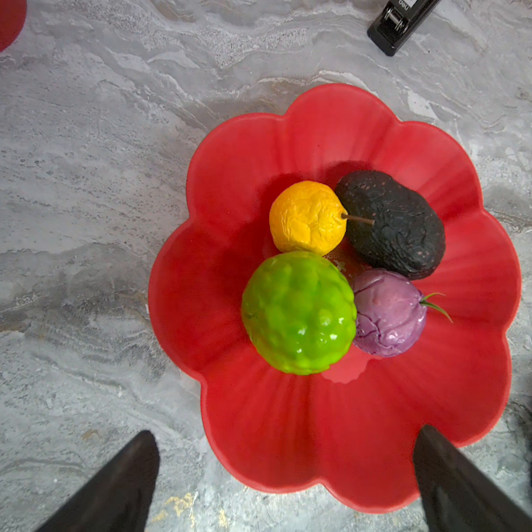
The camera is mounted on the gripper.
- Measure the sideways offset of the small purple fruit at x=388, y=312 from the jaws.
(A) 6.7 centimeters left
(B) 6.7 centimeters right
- B
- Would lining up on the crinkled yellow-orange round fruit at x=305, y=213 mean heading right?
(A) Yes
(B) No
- A
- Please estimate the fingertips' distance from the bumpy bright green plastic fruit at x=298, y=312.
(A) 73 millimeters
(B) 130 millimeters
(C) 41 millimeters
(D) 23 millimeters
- A
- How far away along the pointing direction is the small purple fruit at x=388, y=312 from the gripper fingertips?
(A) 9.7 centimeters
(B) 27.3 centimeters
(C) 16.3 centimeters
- A
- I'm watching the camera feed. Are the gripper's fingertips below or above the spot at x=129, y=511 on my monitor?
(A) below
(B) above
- B
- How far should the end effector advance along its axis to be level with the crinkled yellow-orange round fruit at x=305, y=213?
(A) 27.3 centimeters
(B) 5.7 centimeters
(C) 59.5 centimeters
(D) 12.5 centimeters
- D
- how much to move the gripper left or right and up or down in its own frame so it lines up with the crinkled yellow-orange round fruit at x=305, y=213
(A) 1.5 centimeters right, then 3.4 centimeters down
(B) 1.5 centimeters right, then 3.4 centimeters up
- B
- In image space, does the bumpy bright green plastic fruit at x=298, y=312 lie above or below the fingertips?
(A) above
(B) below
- A
